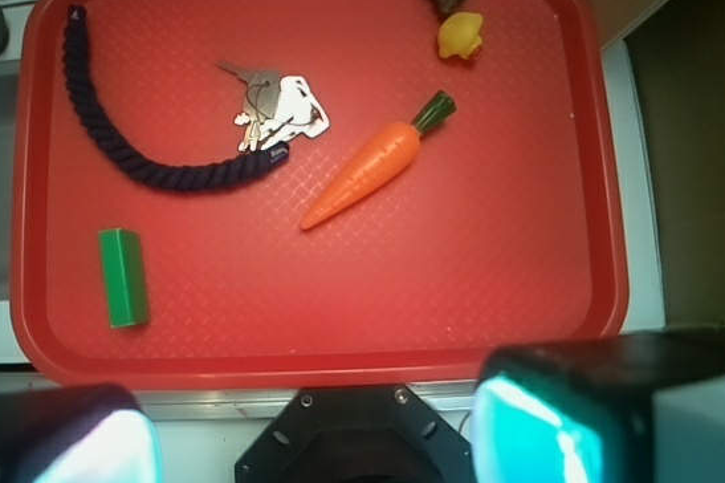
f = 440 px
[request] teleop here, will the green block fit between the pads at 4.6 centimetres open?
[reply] Yes
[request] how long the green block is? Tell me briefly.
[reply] It's 6.1 centimetres long.
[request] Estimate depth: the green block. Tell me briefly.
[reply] I'd say 26.9 centimetres.
